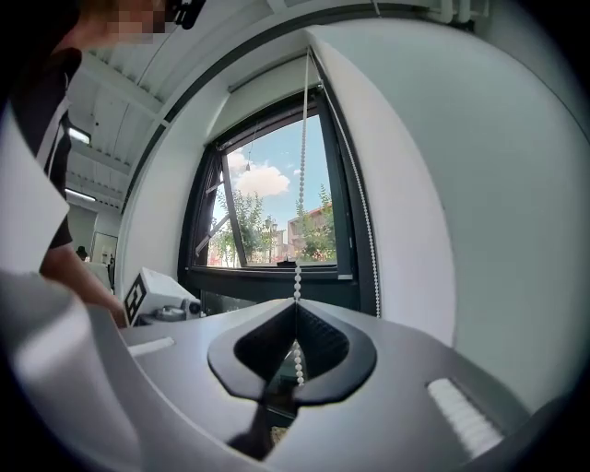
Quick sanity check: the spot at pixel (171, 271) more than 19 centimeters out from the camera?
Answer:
yes
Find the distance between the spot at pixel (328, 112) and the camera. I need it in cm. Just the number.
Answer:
40.8
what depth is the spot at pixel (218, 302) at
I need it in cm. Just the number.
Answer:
58.7
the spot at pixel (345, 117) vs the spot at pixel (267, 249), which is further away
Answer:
spot at pixel (267, 249)
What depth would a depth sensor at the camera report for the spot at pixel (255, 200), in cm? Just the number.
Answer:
72.7
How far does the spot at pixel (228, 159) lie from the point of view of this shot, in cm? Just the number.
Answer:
76.8
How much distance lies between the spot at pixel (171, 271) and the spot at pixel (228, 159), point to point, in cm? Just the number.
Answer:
71.2
